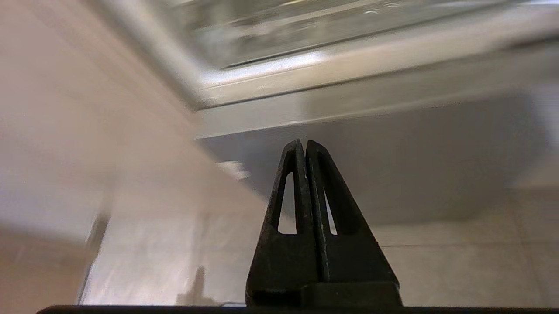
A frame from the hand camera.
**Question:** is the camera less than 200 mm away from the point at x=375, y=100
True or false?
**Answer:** False

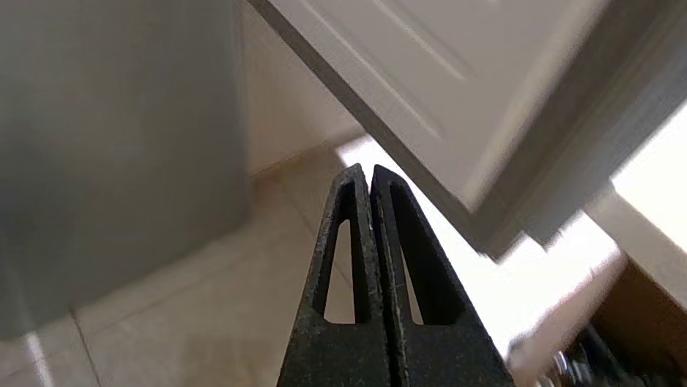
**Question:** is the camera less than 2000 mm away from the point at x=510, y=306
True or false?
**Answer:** True

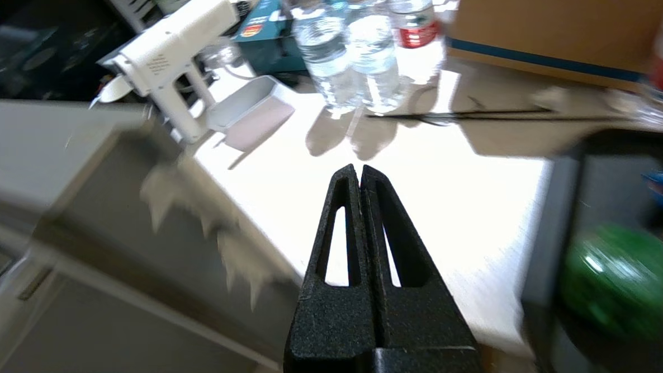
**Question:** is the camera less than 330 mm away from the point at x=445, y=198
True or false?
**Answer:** False

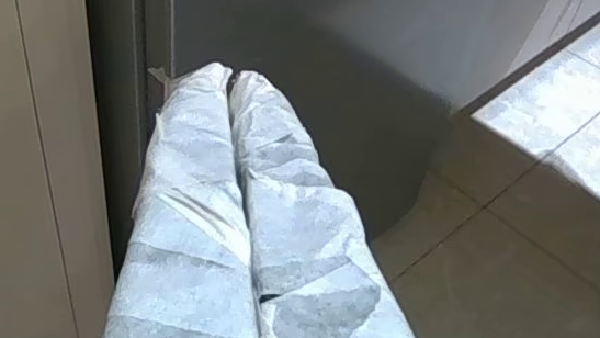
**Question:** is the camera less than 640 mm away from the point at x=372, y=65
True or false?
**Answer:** False

